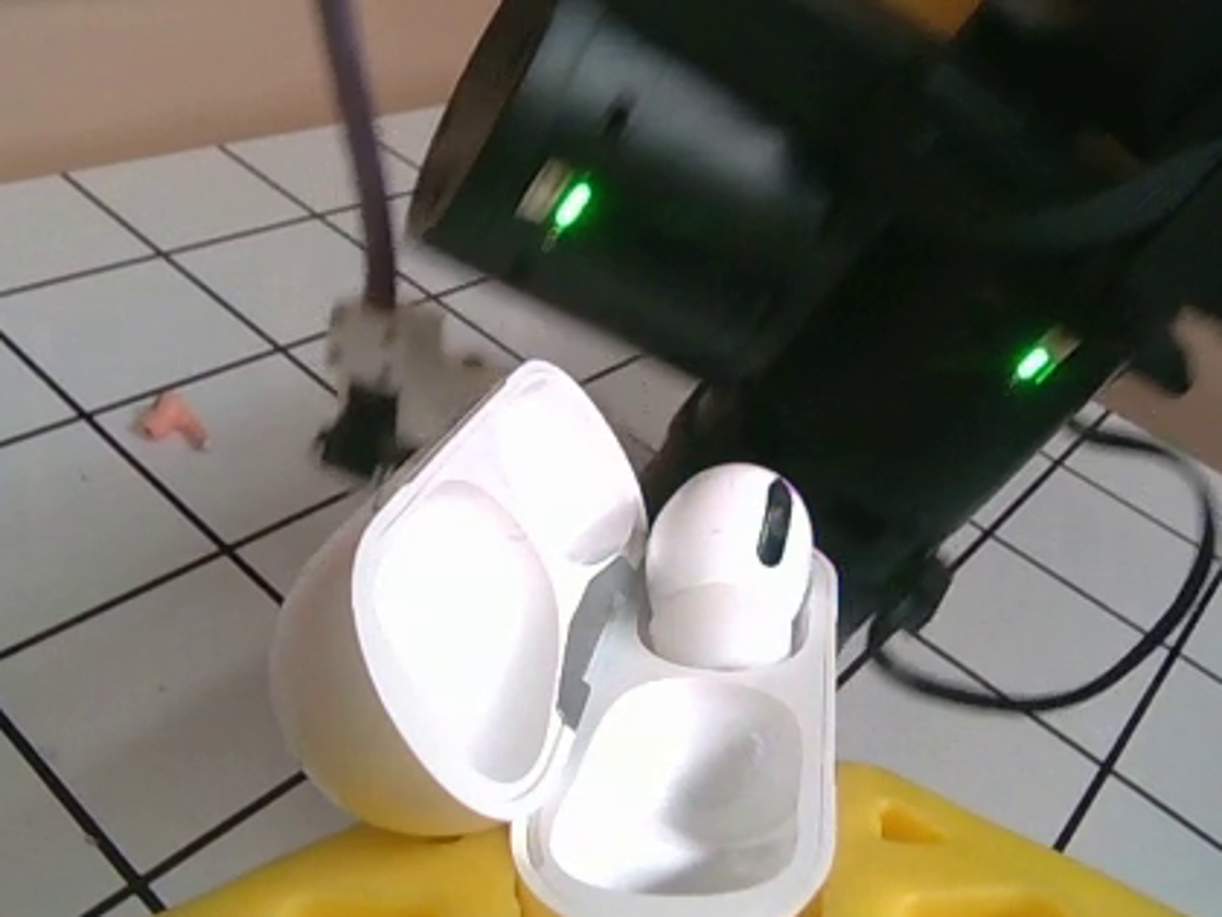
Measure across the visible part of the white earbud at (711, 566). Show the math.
Actual size ≈ 1.5 cm
Edge pixels: (647, 566), (810, 566)
Size in pixels = 810 - 647 = 163 px
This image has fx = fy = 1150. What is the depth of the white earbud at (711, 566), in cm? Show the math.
Depth = focal length * actual size / size in pixels = 1150 * 1.5 / 163 = 10.6 cm
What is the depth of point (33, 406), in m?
0.482
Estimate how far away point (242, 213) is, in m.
0.650
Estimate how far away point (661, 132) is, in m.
0.167
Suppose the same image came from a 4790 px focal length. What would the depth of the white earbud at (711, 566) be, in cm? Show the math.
Depth = focal length * actual size / size in pixels = 4790 * 1.5 / 163 = 44.1 cm
